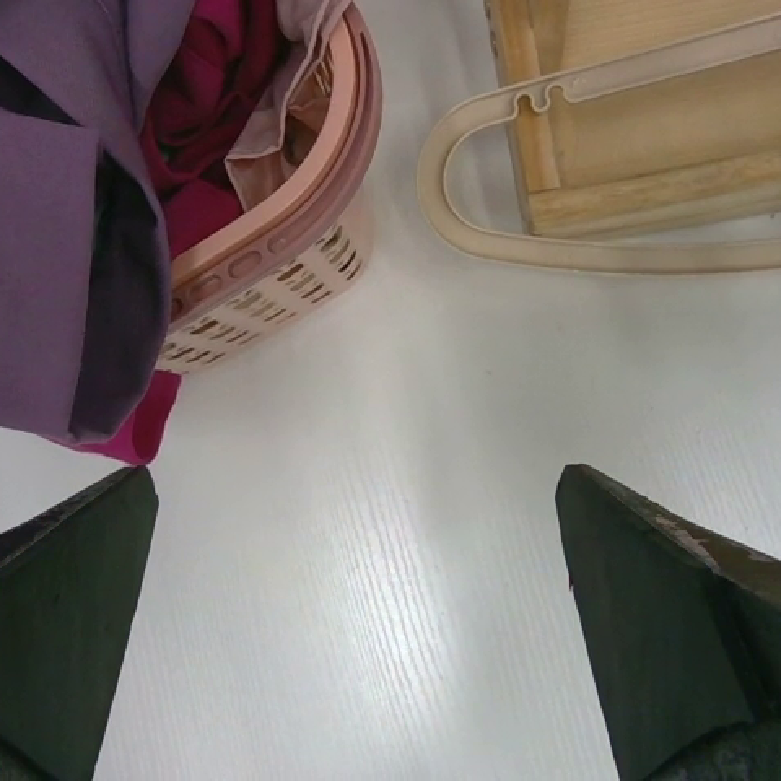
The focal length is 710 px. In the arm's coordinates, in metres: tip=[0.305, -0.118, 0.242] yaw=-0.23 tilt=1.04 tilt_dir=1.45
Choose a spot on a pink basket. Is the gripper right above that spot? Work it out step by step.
Pink basket: pixel (254, 277)
Going straight down, the gripper lands at: (441, 488)
Error right in the image ≈ -0.044 m
Error up in the image ≈ 0.066 m
Image right, in the arm's axes = (cos(yaw), sin(yaw)) = (cos(-0.23), sin(-0.23)) = (0.974, -0.228)
Image up, in the arm's axes = (-sin(yaw), cos(yaw)) = (0.228, 0.974)
Move = error right × image right + error up × image up = -0.044 × (0.974, -0.228) + 0.066 × (0.228, 0.974) = (-0.028, 0.074) m
New position = tip + move = (0.305, -0.118) + (-0.028, 0.074) = (0.277, -0.044) m
Distance to move = √((-0.028)² + 0.074²) = 0.079 m
Lined up (within 0.02 m)? 0.079 ≥ 0.02, so no
